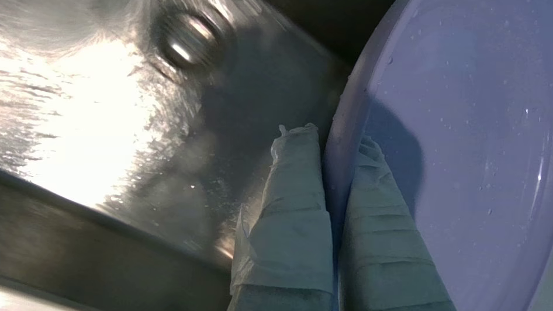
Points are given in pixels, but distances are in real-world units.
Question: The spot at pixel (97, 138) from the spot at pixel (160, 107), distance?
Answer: Somewhere around 9.0 cm.

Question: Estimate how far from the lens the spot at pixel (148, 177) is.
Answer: Close to 52.9 cm.

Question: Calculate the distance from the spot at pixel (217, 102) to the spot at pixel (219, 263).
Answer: Roughly 24.1 cm in a straight line.

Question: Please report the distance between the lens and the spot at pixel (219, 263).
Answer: About 57.1 cm.

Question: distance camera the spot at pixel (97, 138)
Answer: Maybe 50.4 cm.

